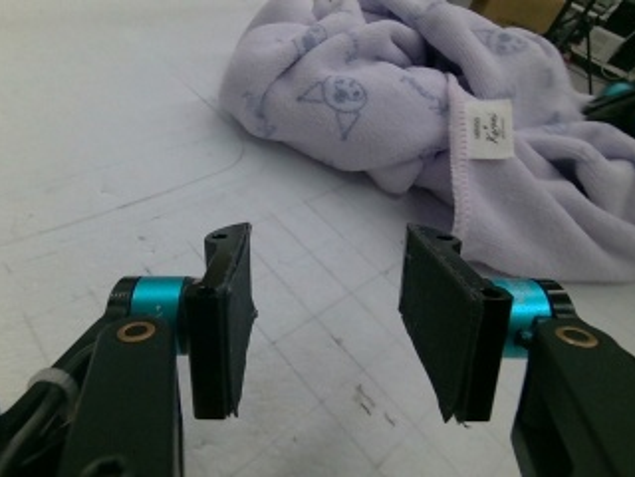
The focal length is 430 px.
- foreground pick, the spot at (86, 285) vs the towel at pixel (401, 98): spot at (86, 285)
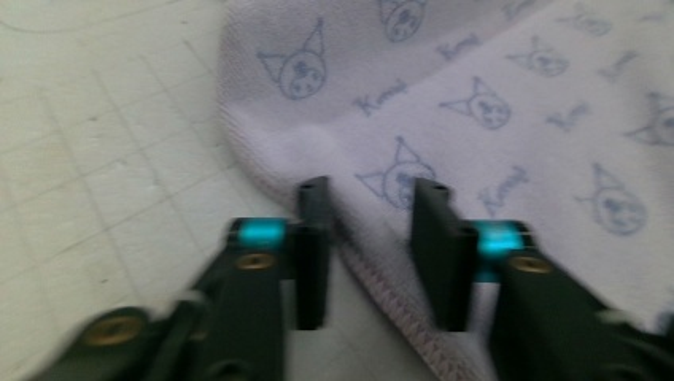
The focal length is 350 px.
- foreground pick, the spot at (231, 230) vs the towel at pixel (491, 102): spot at (231, 230)
